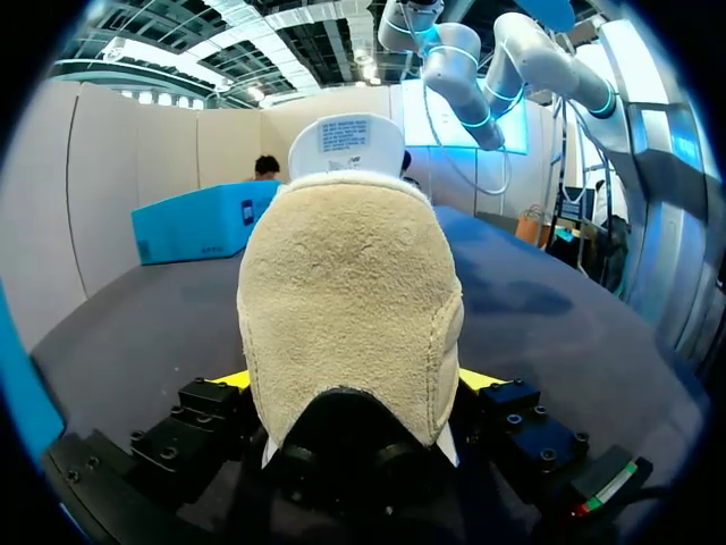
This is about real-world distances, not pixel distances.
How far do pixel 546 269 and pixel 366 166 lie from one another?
35.3cm

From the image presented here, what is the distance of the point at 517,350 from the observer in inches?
6.30

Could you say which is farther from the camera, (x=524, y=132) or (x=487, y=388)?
(x=524, y=132)

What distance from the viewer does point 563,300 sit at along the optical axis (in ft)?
0.730

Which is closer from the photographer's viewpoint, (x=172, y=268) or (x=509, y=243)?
(x=172, y=268)

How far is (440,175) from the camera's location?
194.6cm

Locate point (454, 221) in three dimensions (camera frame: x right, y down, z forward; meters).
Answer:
(0.276, -0.165, 0.660)

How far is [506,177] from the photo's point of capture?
1.717 metres

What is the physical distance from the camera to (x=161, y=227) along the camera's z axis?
0.377m

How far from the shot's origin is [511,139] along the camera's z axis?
1.373 meters

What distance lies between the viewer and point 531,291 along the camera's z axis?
0.251 metres

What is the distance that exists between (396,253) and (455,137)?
6.730 ft

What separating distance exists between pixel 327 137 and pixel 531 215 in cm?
196.2

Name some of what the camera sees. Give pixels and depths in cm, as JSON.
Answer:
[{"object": "shoe", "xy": [346, 307], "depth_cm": 5.6}]

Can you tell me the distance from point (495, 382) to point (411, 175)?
220.9 cm

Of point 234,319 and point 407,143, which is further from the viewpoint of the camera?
point 407,143

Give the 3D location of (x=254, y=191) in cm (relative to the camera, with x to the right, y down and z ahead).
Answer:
(-25.3, -20.7, 50.7)

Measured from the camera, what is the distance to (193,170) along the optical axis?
1.800m
